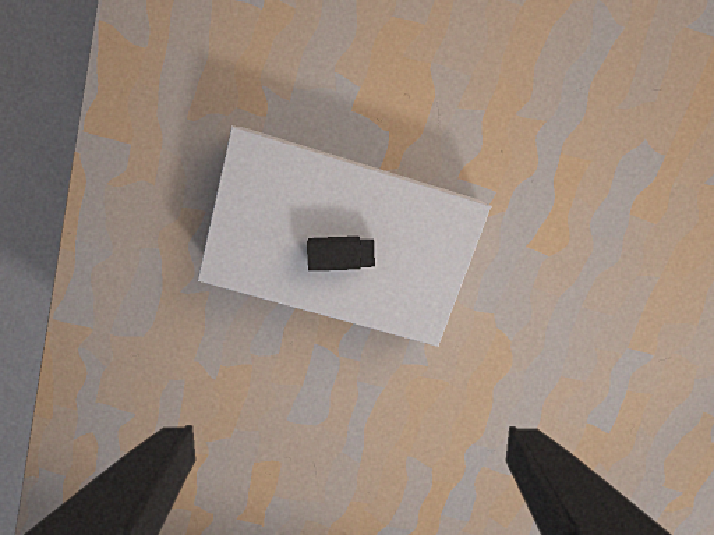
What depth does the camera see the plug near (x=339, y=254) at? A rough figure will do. roughly 35cm
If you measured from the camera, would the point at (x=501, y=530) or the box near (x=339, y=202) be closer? the box near (x=339, y=202)
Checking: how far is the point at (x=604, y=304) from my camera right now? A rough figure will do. roughly 43cm
